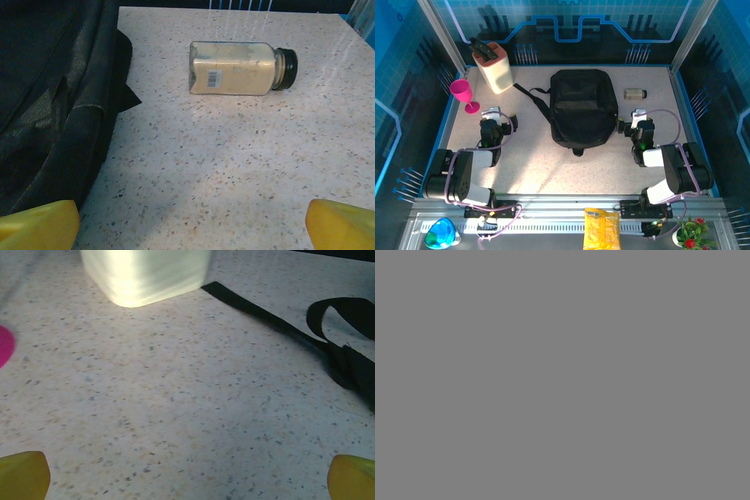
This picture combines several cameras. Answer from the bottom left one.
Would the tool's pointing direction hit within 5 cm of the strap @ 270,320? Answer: Nope
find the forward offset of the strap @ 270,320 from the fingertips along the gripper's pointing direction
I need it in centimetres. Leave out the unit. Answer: 21.6
